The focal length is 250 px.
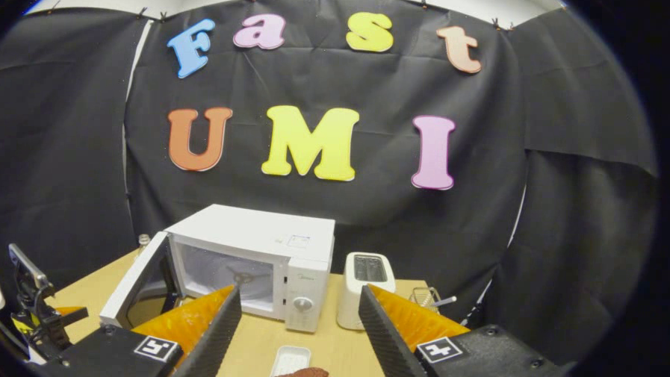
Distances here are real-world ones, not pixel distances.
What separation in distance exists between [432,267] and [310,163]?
68.7cm

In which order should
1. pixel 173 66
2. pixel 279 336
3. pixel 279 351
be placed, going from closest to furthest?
1. pixel 279 351
2. pixel 279 336
3. pixel 173 66

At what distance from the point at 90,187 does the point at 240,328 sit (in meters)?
0.90

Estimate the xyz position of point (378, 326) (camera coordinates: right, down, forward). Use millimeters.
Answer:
(26, 82, 105)

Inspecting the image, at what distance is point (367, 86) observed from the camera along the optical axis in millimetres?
839

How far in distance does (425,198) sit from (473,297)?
2.023 feet

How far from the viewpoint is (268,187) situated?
0.90 meters

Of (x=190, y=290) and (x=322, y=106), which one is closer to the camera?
(x=190, y=290)

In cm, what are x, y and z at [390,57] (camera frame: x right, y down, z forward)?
(24.7, -59.3, 81.1)

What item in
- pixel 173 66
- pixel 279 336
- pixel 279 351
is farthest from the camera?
pixel 173 66

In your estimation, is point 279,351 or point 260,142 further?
point 260,142

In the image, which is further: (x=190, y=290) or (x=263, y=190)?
(x=263, y=190)

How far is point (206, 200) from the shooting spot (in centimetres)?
88.3

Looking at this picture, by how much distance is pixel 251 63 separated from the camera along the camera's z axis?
810mm

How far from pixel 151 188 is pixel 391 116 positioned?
1122 mm

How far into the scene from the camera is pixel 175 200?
0.88m

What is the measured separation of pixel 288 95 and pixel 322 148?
27.9 cm

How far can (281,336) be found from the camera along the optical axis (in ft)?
1.53

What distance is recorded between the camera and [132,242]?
85.1 cm

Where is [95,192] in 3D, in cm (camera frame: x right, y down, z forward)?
(-100.4, 0.4, 62.6)

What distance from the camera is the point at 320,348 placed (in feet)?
1.45

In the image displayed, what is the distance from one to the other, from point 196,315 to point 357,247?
84.5 centimetres

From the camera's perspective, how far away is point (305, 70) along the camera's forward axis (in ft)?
2.76
